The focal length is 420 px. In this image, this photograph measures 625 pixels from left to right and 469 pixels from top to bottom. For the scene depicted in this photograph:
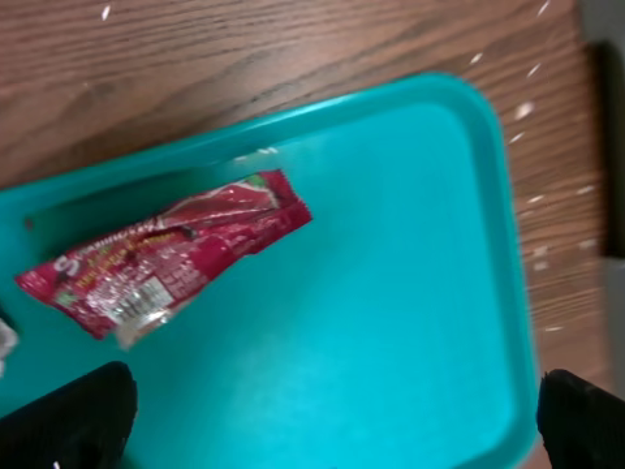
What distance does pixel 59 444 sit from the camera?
0.240ft

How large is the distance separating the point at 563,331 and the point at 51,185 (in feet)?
1.153

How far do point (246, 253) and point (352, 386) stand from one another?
0.124 m

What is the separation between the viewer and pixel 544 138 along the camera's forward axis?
274mm

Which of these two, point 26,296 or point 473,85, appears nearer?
point 26,296

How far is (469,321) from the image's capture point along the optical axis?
293 mm

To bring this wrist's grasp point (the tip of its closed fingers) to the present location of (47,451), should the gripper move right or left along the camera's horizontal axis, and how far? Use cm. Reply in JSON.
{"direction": "left", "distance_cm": 4.8}

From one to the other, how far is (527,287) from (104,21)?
308 mm

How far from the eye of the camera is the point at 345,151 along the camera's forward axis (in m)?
0.248

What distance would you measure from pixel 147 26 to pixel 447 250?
0.216 metres

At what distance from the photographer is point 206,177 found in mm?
236

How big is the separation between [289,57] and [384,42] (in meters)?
0.056

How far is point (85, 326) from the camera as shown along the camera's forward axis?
228 mm

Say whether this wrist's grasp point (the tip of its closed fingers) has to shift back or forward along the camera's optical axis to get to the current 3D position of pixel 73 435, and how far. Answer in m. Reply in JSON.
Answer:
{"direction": "back", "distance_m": 0.018}

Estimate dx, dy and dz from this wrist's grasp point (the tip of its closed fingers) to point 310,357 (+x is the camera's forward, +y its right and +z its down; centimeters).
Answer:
(17.9, -0.6, 4.6)

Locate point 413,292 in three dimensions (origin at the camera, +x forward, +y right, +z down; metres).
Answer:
(0.279, 0.068, 0.039)

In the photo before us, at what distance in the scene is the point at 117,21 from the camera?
0.214 m

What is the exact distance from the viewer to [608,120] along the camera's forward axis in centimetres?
27.2

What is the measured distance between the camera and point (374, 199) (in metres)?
0.259

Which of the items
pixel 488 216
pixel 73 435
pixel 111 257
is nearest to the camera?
pixel 73 435

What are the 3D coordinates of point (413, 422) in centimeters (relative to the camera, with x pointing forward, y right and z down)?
(30.2, 7.4, 13.7)

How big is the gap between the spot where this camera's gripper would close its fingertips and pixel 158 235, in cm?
14.8

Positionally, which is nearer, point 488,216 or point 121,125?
point 121,125

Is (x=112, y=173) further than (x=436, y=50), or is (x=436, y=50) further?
(x=436, y=50)

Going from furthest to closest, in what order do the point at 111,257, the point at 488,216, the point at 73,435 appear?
the point at 488,216
the point at 111,257
the point at 73,435

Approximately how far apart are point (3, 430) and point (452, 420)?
307 mm

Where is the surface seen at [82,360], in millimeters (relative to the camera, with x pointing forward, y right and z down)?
(246, -130, 71)
